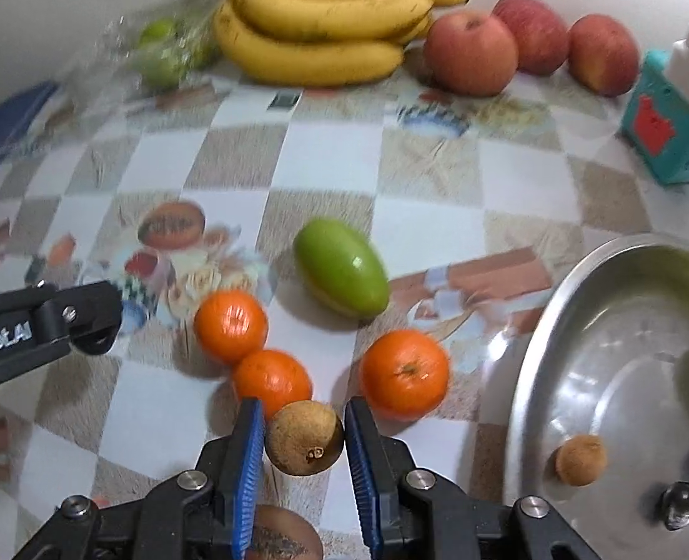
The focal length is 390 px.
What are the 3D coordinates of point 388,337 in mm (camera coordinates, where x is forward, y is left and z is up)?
(160, -19, -24)

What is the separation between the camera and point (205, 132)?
0.879 feet

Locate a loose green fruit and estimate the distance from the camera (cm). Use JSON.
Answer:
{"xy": [341, 266], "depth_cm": 17.5}

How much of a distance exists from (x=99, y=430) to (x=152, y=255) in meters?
0.116

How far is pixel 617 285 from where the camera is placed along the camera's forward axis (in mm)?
172

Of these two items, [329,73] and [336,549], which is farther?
[329,73]

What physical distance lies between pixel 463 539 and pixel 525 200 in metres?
0.207

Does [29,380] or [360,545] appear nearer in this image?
[360,545]

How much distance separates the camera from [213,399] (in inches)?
7.13

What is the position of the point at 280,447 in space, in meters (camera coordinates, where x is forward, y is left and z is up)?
(0.108, 0.019, -0.051)

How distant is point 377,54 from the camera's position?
0.255 meters

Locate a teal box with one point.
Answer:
[680,127]

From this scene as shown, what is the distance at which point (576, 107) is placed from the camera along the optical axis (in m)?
0.258

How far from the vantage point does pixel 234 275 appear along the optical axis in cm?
21.2

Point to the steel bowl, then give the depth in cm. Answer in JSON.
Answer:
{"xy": [583, 287], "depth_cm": 16.0}

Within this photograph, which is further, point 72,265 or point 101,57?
point 101,57

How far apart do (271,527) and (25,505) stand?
6.90 inches

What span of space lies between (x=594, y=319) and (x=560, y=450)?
73 mm

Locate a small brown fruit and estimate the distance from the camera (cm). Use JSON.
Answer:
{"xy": [303, 438], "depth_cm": 10.8}

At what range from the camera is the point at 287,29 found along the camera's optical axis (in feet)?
0.816

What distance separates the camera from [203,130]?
10.62 inches
